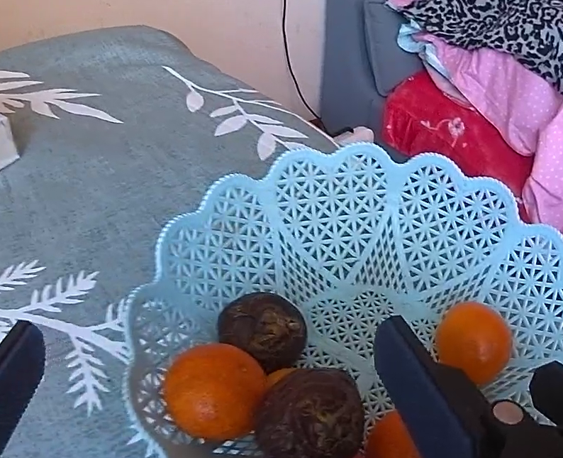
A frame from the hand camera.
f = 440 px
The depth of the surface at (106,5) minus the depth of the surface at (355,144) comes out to 0.74 m.
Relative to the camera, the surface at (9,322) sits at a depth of 0.20 m.
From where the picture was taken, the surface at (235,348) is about 0.16 m away.
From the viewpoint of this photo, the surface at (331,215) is 0.25 m away.
